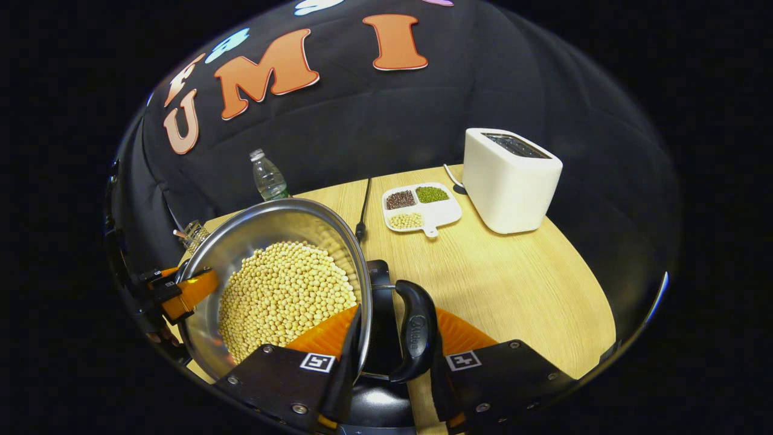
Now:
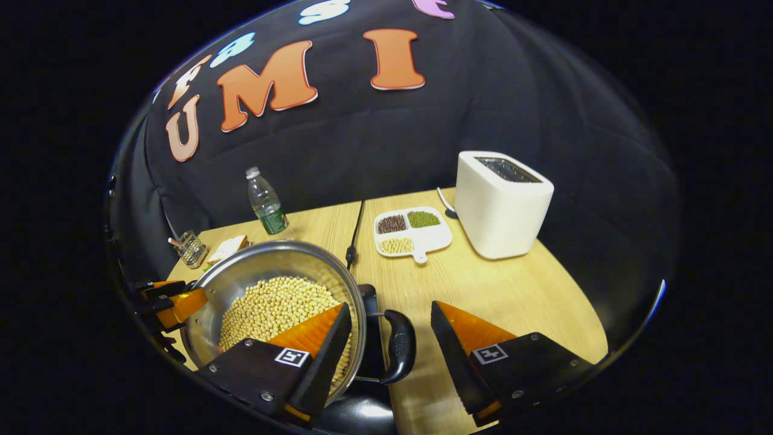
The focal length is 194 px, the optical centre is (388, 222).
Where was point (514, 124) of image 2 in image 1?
[519, 104]
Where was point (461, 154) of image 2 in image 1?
[468, 131]
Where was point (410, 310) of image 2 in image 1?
[423, 285]
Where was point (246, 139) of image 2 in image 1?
[247, 126]
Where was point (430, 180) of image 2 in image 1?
[437, 158]
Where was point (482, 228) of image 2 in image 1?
[492, 203]
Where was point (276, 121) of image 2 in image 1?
[278, 105]
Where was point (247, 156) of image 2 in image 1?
[249, 142]
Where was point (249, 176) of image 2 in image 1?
[253, 159]
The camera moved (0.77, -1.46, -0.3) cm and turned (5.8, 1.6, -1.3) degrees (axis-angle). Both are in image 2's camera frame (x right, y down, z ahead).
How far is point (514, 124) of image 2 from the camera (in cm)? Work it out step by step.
Match in image 1: (519, 104)
Lens distortion: too large to triangulate
Depth by eye ≈ 48.4 cm
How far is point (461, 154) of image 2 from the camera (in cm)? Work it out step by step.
Match in image 1: (468, 131)
Lens distortion: too large to triangulate
Depth by eye ≈ 36.3 cm
